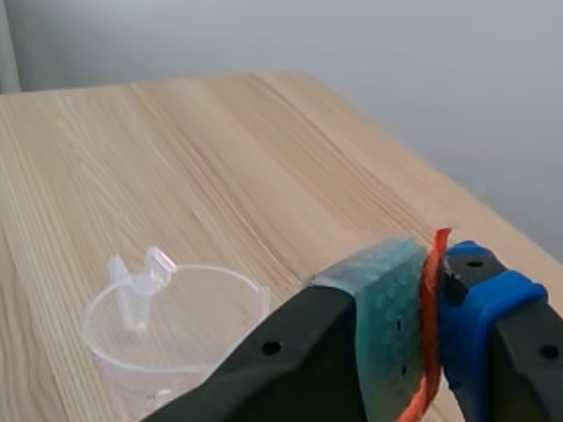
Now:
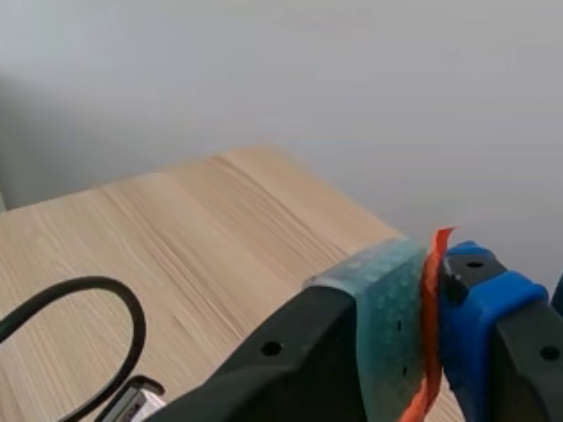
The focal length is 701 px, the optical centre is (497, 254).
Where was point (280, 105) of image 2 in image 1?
[319, 41]
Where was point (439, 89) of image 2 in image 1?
[483, 43]
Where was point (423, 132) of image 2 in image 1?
[460, 86]
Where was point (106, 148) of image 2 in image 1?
[134, 65]
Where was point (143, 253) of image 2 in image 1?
[164, 149]
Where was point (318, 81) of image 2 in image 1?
[361, 19]
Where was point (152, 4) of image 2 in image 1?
out of view
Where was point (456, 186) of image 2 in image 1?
[487, 147]
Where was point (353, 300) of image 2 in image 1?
on the gripper
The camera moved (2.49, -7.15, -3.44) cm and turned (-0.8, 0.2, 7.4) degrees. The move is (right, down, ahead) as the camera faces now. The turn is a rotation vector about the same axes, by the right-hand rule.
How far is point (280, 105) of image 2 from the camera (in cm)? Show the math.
In image 1: (319, 41)
Lens distortion: small
Corrected for the turn = (319, 41) rotated by (0.8, -0.2, -7.4) degrees = (289, 55)
Parallax in y = 55 − 105 = -50 px
Pixels from centre = 55 − 254 = -199 px
Depth = (focal length × move down − pixels from centre × move ahead) / parallax = (701 × (-7.15) − (-199) × (-3.44)) / (-50) = (-5012.15 − 684.56) / (-50) = -5696.71 / (-50) = 113.9 cm
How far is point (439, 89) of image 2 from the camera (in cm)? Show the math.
In image 1: (483, 43)
Lens distortion: small
Corrected for the turn = (483, 43) rotated by (0.8, -0.2, -7.4) degrees = (453, 36)
Parallax in y = 36 − 89 = -53 px
Pixels from centre = 36 − 254 = -218 px
Depth = (focal length × move down − pixels from centre × move ahead) / parallax = (701 × (-7.15) − (-218) × (-3.44)) / (-53) = (-5012.15 − 749.92) / (-53) = -5762.07 / (-53) = 108.7 cm
